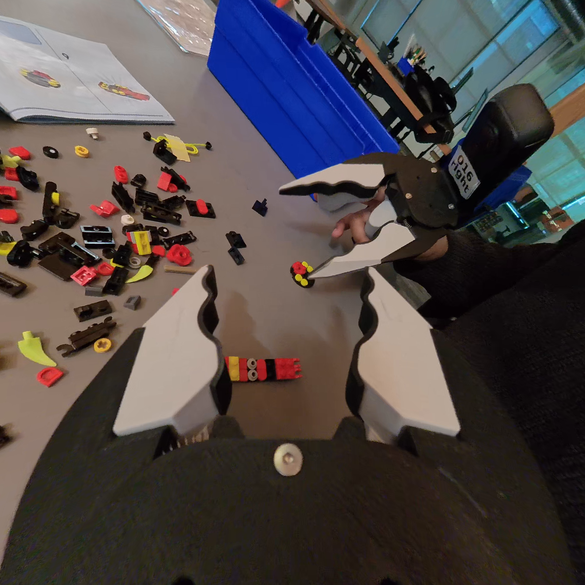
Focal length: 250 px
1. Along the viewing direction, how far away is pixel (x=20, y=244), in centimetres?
Around 13.2 cm
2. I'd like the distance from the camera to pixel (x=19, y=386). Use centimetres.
Around 11.4 cm
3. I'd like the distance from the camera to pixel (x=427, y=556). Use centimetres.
Around 3.9 cm
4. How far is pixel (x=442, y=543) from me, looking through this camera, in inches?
Around 1.6 in
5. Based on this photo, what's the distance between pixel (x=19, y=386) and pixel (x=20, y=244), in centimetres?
Around 7.5 cm
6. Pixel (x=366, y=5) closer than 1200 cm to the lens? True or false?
True
